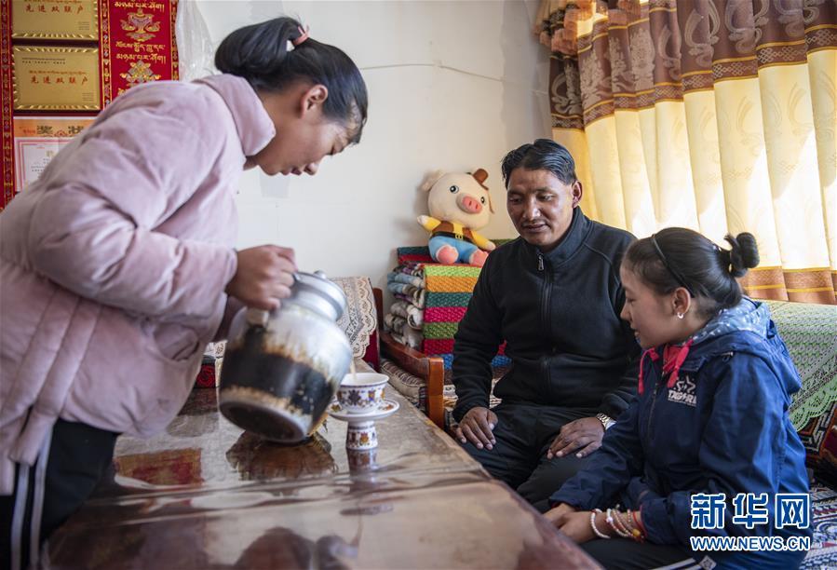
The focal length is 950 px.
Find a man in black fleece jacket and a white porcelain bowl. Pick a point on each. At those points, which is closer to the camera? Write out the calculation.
Man in black fleece jacket: pixel (546, 332), depth: about 226.4 cm
White porcelain bowl: pixel (361, 392), depth: about 166.0 cm
Comparison: 166.0 < 226.4
Closer to the camera: white porcelain bowl
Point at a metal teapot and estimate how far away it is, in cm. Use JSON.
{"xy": [287, 362], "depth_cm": 129.7}
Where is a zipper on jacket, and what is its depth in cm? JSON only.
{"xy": [546, 326], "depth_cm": 225.6}
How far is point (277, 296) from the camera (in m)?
1.317
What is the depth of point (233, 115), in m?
1.396
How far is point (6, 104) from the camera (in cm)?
302.7
